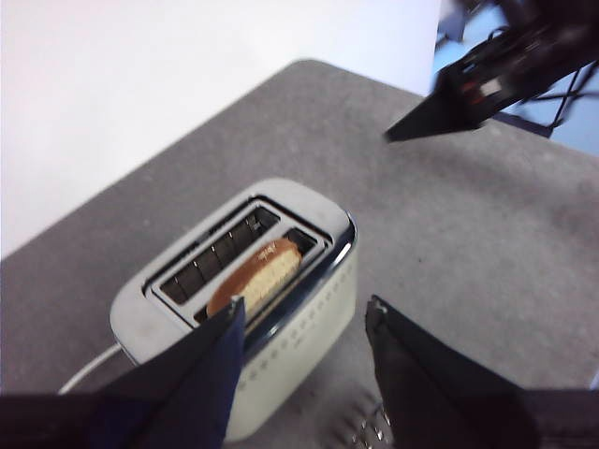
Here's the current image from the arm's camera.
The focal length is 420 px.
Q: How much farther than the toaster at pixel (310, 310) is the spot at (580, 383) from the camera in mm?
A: My estimate is 90mm.
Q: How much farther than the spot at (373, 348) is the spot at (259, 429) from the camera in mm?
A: My estimate is 372mm.
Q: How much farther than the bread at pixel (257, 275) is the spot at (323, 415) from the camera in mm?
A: My estimate is 134mm.
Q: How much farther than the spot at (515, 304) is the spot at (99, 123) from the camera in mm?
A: My estimate is 130mm.
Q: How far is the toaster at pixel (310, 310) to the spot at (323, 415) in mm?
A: ~166mm
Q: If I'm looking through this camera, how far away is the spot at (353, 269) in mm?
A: Roughly 469mm.
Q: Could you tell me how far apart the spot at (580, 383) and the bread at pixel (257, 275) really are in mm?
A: ~418mm
